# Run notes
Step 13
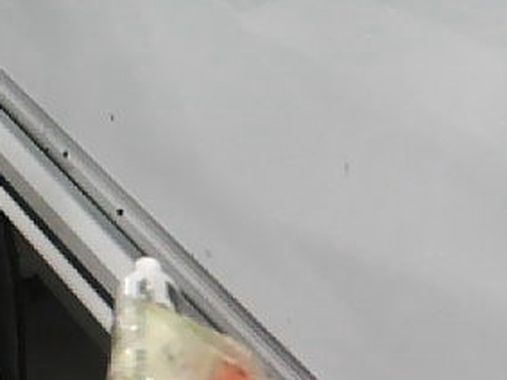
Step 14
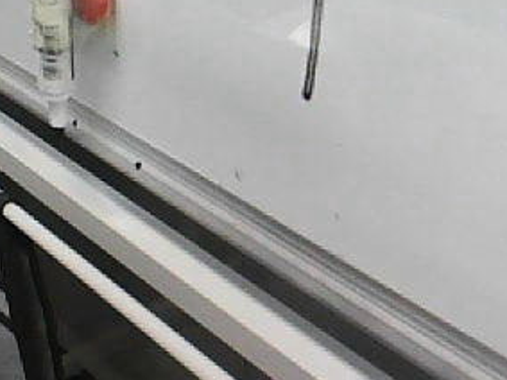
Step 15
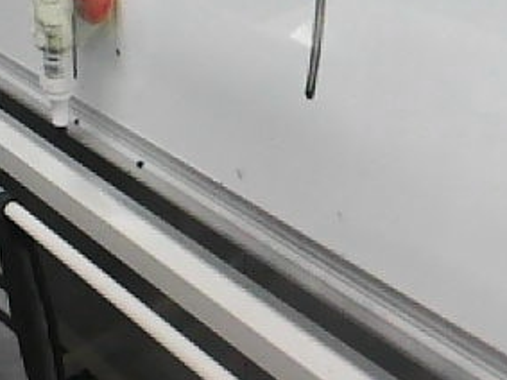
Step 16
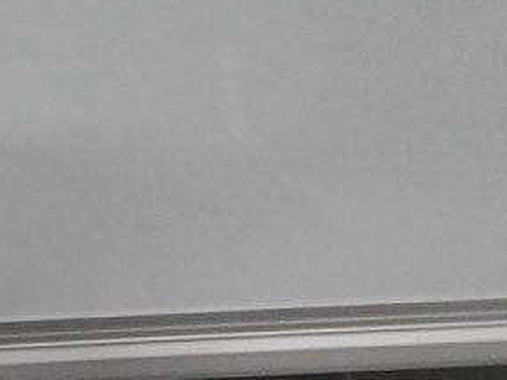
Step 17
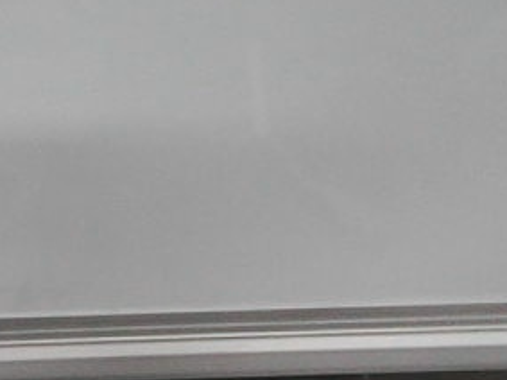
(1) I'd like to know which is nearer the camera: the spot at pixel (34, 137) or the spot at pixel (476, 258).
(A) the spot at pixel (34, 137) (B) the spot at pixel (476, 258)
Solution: (A) the spot at pixel (34, 137)
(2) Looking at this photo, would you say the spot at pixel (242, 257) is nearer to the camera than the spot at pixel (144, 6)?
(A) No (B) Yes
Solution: (A) No
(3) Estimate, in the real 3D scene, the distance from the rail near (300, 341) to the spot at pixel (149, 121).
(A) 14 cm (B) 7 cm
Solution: (B) 7 cm
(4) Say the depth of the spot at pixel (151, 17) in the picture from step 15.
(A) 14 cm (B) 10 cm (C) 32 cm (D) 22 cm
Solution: (C) 32 cm
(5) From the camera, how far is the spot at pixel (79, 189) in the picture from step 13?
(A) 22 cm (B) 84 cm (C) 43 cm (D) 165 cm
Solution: (C) 43 cm
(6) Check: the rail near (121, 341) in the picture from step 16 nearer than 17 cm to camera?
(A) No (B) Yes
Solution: (A) No
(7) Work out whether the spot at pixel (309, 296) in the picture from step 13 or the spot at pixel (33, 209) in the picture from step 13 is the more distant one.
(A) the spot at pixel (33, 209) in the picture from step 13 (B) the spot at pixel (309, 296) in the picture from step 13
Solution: (A) the spot at pixel (33, 209) in the picture from step 13
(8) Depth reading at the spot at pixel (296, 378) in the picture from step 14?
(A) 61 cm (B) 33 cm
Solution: (B) 33 cm
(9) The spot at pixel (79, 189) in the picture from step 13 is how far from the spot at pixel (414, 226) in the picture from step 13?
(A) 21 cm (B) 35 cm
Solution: (A) 21 cm
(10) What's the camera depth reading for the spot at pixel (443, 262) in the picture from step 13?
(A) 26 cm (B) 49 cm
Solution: (A) 26 cm
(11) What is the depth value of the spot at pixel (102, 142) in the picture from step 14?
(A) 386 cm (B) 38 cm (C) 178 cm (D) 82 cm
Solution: (B) 38 cm
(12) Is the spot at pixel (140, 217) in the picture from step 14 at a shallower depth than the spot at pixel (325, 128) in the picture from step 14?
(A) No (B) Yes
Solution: (A) No
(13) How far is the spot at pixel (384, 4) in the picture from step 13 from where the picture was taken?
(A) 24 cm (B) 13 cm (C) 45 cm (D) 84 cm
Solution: (A) 24 cm
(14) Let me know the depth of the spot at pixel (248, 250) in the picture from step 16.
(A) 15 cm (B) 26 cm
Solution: (B) 26 cm
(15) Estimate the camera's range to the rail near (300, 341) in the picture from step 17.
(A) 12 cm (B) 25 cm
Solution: (B) 25 cm
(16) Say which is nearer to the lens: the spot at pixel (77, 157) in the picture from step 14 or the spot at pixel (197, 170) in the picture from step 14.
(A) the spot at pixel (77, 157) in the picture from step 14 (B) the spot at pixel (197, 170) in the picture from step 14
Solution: (B) the spot at pixel (197, 170) in the picture from step 14
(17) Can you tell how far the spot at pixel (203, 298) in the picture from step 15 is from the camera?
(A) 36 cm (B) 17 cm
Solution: (A) 36 cm
